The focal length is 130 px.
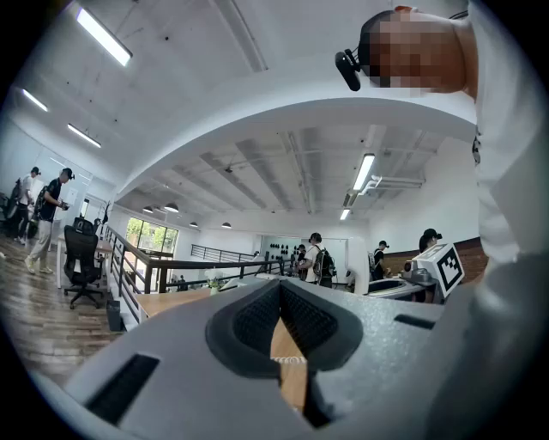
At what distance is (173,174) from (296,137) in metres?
5.03

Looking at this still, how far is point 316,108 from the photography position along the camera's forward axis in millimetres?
705

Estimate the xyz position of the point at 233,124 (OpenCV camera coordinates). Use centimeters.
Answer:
(-35.2, -77.2, 89.9)

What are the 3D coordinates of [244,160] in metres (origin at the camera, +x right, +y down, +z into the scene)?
(-0.937, -1.713, 3.588)

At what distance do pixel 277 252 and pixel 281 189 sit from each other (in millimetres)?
3386

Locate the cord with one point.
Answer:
(292, 362)

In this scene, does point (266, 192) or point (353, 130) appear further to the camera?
point (266, 192)

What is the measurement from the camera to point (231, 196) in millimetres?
6303

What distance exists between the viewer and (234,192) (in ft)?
19.15

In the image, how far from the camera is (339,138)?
2.23 m

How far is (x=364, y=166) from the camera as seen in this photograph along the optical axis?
202.7cm

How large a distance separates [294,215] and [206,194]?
15.276 feet

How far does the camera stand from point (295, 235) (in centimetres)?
636.1

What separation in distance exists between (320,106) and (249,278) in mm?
2424

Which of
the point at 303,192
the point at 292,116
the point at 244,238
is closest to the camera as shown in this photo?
the point at 292,116

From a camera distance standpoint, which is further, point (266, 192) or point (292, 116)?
point (266, 192)

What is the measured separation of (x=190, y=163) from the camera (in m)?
3.83

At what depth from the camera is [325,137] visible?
2.31 meters
